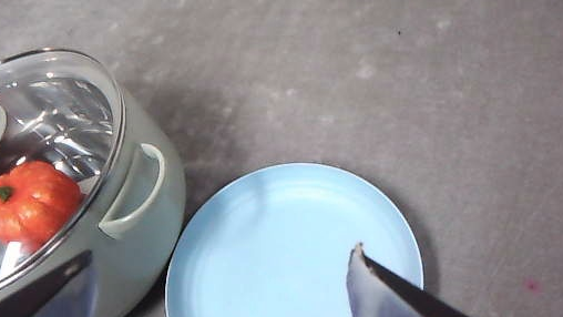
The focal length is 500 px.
| fingers to the pumpkin forward along the tool axis | 25.3 cm |
| the pumpkin horizontal side vs hand | left |
